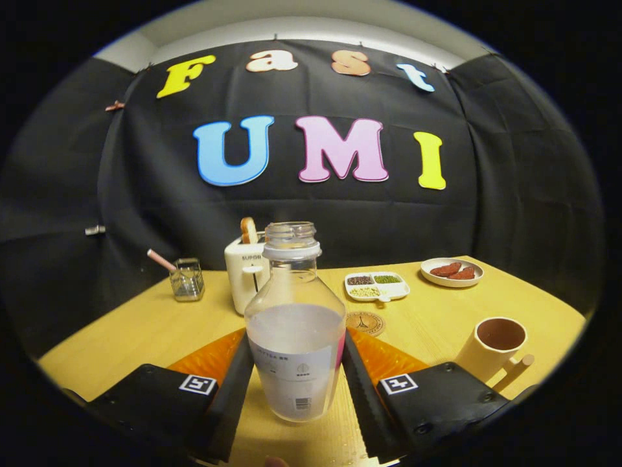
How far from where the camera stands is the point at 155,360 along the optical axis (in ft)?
0.671

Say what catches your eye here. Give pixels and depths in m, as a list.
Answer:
- bottle [295,324]: 0.100 m
- dark cloth wall [140,181]: 0.632 m
- table [140,324]: 0.301 m

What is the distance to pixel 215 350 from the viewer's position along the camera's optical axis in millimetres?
98

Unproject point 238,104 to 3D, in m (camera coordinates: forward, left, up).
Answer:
(0.653, 0.276, 0.590)

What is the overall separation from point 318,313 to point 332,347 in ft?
0.086

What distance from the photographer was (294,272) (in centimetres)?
11.0

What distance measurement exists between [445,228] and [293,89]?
0.968m

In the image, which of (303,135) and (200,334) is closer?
(200,334)

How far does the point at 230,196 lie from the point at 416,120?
0.902 meters

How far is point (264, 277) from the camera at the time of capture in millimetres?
369

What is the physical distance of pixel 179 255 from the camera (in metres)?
0.708

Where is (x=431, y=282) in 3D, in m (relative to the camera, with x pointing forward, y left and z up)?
(0.496, -0.329, -0.148)

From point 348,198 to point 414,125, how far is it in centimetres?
54.1

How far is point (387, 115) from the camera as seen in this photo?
0.744 metres

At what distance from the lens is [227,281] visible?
0.601 metres

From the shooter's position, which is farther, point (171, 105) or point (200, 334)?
point (171, 105)

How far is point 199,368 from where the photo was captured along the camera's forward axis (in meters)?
0.076

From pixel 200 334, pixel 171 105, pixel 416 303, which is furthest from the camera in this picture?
pixel 171 105
